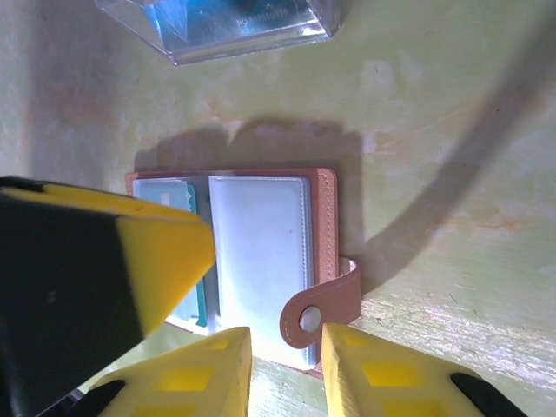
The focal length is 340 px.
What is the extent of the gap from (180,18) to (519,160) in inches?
6.33

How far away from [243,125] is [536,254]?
13.7 cm

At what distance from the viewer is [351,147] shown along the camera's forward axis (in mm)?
146

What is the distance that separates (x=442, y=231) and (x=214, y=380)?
4.07 inches

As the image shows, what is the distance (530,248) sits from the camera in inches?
4.54

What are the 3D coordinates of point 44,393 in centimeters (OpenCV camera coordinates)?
(-5.8, 4.5, 8.3)

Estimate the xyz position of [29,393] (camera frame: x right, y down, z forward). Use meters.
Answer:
(-0.061, 0.044, 0.081)

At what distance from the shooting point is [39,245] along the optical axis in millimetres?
80

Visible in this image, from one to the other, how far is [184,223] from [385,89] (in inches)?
3.67

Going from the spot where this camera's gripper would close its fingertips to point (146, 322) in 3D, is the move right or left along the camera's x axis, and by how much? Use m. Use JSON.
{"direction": "left", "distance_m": 0.039}

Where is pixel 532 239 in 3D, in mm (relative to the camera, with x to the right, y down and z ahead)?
(86, 10, 115)

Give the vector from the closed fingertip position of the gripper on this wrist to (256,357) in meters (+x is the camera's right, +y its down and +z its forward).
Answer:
(-0.016, 0.050, 0.104)

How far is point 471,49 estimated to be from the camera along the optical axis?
116 millimetres

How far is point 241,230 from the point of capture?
0.571ft

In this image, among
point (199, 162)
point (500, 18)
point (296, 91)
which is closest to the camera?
point (500, 18)

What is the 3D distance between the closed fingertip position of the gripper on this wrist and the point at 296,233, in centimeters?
6.9

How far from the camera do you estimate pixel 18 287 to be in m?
0.078

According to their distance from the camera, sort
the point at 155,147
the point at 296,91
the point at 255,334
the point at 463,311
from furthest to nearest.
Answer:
the point at 155,147, the point at 255,334, the point at 296,91, the point at 463,311

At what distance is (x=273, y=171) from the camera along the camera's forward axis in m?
0.170

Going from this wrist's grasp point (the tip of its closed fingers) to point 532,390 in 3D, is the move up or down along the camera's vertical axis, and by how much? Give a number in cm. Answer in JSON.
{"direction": "down", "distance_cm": 2.9}

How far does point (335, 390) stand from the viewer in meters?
0.072

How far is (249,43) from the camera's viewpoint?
0.546 feet

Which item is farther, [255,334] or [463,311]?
[255,334]

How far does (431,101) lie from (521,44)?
0.031 m

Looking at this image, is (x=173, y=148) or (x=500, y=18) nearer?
(x=500, y=18)

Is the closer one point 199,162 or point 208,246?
point 208,246

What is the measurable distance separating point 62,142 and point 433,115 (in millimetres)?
298
